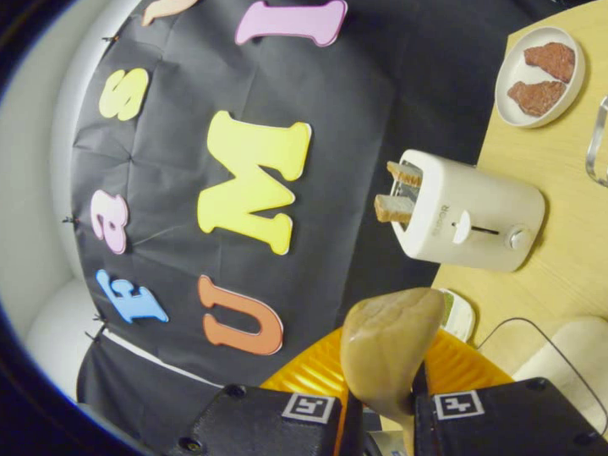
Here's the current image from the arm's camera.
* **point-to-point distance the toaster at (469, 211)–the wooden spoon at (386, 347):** 225 mm
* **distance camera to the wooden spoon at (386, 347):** 76 mm
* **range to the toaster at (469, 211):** 239 mm
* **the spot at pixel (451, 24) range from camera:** 406 mm
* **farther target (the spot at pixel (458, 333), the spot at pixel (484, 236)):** The spot at pixel (458, 333)
